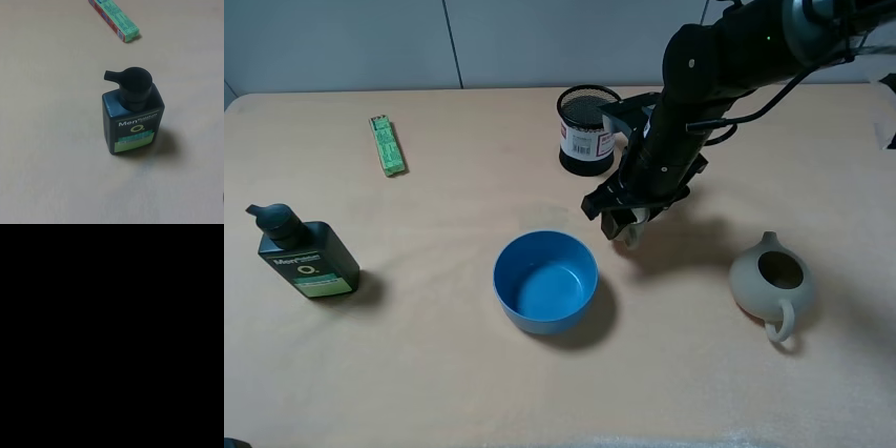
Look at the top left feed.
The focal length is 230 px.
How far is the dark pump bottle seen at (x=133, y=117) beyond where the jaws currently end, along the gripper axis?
0.161 metres.

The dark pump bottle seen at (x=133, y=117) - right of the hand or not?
Yes.

